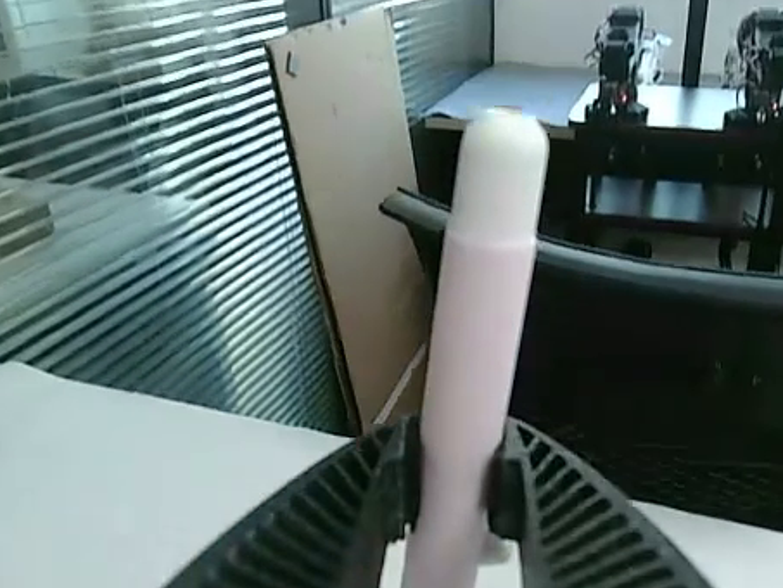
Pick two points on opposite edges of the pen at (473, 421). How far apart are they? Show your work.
Physical size: about 1.4 cm
Edges: (420, 415), (504, 425)
Apparent size = sqrt((504 - 420)^2 + (425 - 415)^2) = 85 px
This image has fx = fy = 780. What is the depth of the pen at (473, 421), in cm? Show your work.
Depth = focal length * physical size / apparent size = 780 * 1.4 / 85 = 12.8 cm
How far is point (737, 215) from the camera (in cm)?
155.6
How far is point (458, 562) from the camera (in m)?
0.138
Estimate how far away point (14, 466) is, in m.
0.677
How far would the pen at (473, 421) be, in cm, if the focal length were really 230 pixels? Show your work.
Depth = focal length * physical size / apparent size = 230 * 1.4 / 85 = 3.8 cm
